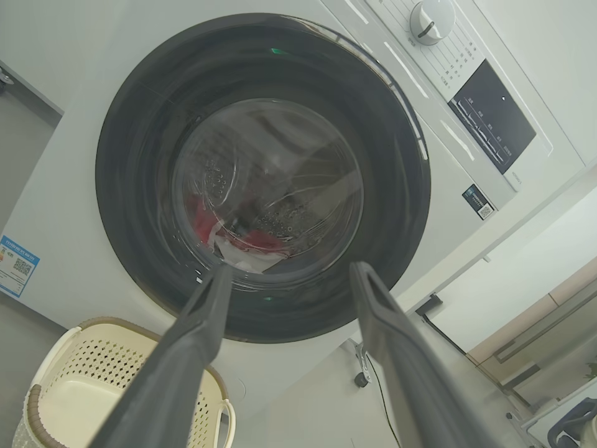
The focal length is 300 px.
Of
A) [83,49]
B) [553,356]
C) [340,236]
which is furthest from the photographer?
[553,356]

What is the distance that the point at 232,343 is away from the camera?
514mm

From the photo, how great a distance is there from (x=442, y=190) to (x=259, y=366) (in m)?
0.424

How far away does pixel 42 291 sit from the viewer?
1.474 ft

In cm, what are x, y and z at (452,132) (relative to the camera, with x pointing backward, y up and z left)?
(-40.0, 11.7, -19.7)

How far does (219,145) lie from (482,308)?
310.2 cm

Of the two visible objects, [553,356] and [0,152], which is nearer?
[0,152]

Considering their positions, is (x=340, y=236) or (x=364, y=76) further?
(x=340, y=236)

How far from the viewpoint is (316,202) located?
472 millimetres

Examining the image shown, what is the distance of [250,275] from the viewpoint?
0.500 meters

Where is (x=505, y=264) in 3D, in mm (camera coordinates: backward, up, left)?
(-2646, -346, -1784)

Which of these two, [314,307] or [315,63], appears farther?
[314,307]

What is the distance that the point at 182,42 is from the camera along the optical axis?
33.1 cm

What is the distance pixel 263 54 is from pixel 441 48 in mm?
207

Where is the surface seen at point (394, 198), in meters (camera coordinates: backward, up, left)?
(-0.412, 0.034, -0.128)

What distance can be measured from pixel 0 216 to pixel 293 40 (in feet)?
2.007

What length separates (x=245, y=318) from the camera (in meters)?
0.474

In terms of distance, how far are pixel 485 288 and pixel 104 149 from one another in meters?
3.097

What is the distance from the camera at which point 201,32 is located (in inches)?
12.95

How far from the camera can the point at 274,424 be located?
0.725m

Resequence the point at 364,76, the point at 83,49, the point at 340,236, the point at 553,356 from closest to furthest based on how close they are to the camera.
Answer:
the point at 364,76
the point at 340,236
the point at 83,49
the point at 553,356

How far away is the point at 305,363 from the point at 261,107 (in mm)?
435

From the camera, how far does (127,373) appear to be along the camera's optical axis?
19.04 inches
